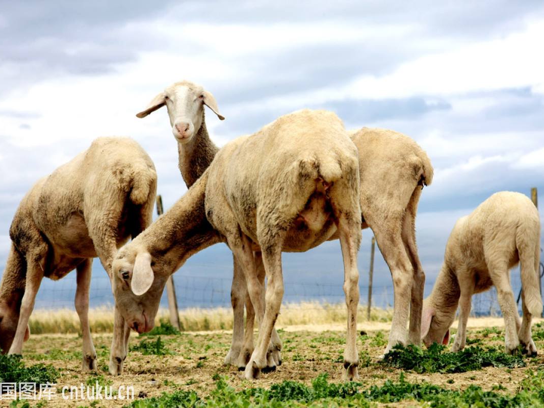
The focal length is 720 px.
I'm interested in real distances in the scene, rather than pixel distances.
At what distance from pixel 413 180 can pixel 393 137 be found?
0.63 metres

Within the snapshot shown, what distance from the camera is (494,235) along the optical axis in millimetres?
9613

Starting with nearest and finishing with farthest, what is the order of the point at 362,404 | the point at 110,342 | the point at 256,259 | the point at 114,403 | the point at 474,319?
the point at 362,404
the point at 114,403
the point at 256,259
the point at 110,342
the point at 474,319

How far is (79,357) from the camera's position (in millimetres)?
11325

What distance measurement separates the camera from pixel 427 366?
25.0ft

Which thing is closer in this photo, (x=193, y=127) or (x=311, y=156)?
(x=311, y=156)

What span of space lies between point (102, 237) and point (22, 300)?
219 cm

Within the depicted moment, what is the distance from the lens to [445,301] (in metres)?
10.9

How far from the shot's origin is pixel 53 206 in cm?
982

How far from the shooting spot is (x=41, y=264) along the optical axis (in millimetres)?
10249

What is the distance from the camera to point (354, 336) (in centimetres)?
678

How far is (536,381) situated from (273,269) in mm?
2632

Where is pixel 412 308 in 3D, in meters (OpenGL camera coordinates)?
(1.82, -1.36, -9.32)

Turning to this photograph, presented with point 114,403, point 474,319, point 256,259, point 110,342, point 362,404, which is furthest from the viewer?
point 474,319

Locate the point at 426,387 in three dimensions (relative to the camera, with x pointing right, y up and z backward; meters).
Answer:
(1.30, -1.55, -6.05)

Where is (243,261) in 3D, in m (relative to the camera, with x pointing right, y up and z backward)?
(-0.30, -0.62, -7.68)

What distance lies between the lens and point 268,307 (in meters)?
6.89

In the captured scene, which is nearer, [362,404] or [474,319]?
[362,404]

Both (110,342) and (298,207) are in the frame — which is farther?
(110,342)

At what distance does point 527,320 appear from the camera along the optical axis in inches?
368

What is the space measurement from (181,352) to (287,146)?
5.37 m

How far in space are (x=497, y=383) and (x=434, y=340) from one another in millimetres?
4142

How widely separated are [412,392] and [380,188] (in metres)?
3.36
